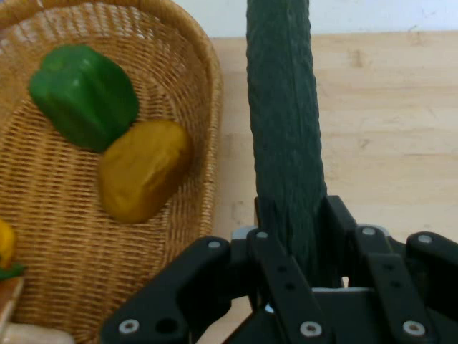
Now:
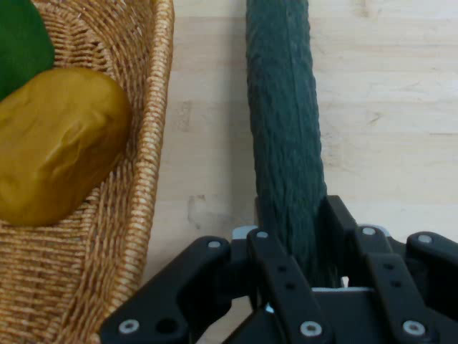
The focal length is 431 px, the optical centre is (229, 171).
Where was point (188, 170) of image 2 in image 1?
[231, 184]
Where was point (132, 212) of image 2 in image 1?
[202, 213]
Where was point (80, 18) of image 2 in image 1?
[152, 76]
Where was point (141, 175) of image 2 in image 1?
[207, 190]
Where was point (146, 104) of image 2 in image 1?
[207, 144]
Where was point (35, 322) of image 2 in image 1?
[135, 285]
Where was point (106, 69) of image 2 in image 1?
[173, 114]
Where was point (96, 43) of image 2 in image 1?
[164, 95]
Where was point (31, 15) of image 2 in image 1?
[125, 81]
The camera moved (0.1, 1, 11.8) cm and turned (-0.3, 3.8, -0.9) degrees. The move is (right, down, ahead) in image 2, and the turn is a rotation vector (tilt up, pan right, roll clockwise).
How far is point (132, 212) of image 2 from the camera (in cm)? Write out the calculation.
In image 1: (202, 213)
Lens distortion: small
With the camera's turn undone = (202, 213) rotated by (0.3, -3.8, 0.9) degrees = (173, 210)
Shift in x = 173 − 132 = 41 px
Pixels from centre = 173 − 229 = -56 px
Depth = (focal length × move right − pixels from centre × move ahead) ÷ shift = (431 × 0.1 − (-56) × 11.8) ÷ 41 = (43.1 − (-660.8)) ÷ 41 = 703.9 ÷ 41 = 17.2 cm
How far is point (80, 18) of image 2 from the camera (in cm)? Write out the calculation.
In image 1: (152, 76)
Lens distortion: small
With the camera's turn undone = (152, 76) rotated by (0.3, -3.8, 0.9) degrees = (124, 71)
Shift in y = 71 − 18 = 53 px
Pixels from centre = 71 − 171 = -100 px
Depth = (focal length × move down − pixels from centre × move ahead) ÷ shift = (431 × 1 − (-100) × 11.8) ÷ 53 = (431 − (-1180)) ÷ 53 = 1611 ÷ 53 = 30.4 cm
